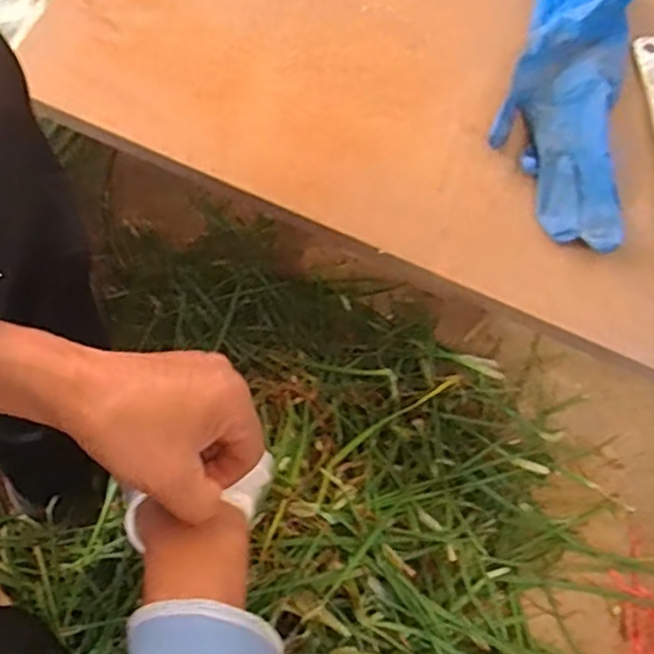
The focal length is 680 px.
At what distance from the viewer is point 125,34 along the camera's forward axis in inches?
20.71

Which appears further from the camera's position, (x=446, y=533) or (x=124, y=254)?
(x=124, y=254)

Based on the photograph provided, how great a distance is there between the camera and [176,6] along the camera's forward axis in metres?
0.545

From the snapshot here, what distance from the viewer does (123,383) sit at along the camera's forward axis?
1.001ft

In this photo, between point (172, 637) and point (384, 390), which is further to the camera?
point (384, 390)

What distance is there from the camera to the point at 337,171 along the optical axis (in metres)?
0.506

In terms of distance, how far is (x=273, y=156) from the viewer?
1.655 feet

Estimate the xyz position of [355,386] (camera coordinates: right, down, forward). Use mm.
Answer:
(28, 62, 686)

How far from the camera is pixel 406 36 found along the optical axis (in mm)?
557

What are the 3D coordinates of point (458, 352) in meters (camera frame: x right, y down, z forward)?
(0.146, 0.031, 0.774)

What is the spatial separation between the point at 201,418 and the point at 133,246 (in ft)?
1.680

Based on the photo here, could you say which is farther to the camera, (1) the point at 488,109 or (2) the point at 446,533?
(2) the point at 446,533

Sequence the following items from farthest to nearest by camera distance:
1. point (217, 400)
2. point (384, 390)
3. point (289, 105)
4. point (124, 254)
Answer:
point (124, 254) > point (384, 390) > point (289, 105) > point (217, 400)

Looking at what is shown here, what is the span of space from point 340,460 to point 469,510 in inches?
6.81

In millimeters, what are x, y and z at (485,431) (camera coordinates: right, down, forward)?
(170, 115, 739)

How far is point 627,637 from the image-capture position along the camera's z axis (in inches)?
27.32

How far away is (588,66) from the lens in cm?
54.9

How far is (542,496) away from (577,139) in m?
0.387

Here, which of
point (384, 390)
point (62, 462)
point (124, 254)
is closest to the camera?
point (62, 462)

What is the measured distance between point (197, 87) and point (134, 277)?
312 millimetres

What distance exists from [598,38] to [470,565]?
0.464 metres

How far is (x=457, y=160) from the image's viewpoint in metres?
0.519

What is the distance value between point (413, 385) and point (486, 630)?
253mm
